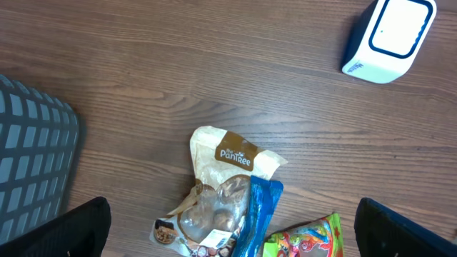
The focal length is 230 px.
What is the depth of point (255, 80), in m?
0.42
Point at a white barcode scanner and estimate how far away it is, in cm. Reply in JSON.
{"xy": [390, 28], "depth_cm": 35.4}
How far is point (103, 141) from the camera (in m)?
0.41
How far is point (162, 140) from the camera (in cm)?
40.9
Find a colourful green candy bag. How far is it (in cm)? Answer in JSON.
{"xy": [313, 240], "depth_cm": 36.4}
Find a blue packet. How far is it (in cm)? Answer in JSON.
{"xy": [265, 189], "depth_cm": 37.8}
